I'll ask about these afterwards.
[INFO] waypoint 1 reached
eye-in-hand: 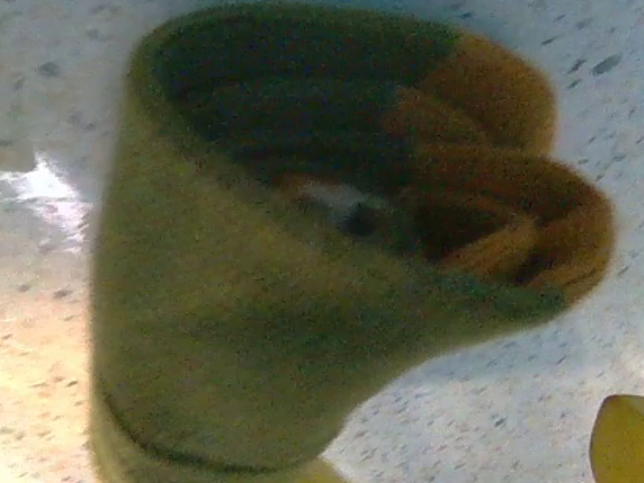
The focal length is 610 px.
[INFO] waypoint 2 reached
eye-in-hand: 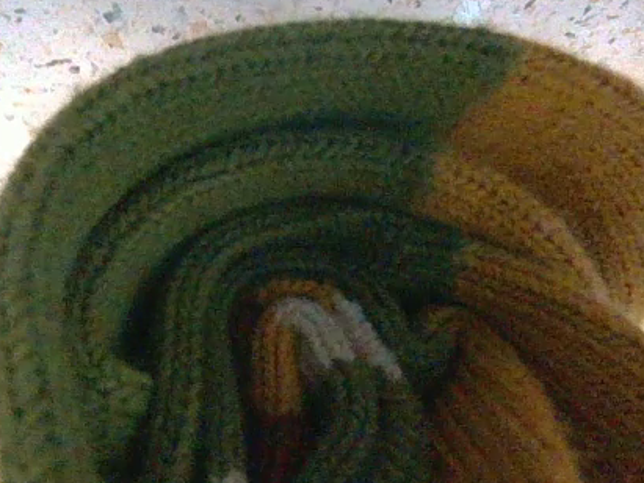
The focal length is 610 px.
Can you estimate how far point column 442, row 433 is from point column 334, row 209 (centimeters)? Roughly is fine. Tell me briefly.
About 3 centimetres, straight-line.
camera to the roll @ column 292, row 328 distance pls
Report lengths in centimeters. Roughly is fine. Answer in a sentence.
I'd say 7 centimetres.
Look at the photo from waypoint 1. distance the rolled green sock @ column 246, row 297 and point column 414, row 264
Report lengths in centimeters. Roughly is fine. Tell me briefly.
Straight line: 2 centimetres.
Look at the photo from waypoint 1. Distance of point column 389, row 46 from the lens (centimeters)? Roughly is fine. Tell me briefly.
Roughly 10 centimetres.
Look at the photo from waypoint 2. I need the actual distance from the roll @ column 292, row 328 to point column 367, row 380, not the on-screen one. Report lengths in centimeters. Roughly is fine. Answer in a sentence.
They're about 1 centimetre apart.
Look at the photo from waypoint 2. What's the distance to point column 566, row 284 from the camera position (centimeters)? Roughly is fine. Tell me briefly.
7 centimetres from the camera.
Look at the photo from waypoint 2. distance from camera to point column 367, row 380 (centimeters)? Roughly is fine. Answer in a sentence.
It's about 7 centimetres away.
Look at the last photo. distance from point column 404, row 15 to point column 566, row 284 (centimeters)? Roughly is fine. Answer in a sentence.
I get 11 centimetres.
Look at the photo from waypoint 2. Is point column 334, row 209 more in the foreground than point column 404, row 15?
Yes.
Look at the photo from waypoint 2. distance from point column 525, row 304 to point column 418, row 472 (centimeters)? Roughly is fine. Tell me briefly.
Close to 2 centimetres.
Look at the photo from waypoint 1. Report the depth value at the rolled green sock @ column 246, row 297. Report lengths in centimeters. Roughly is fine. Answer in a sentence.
Its depth is about 7 centimetres.
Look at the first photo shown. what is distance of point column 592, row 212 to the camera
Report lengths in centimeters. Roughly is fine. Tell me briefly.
Looks like 9 centimetres.
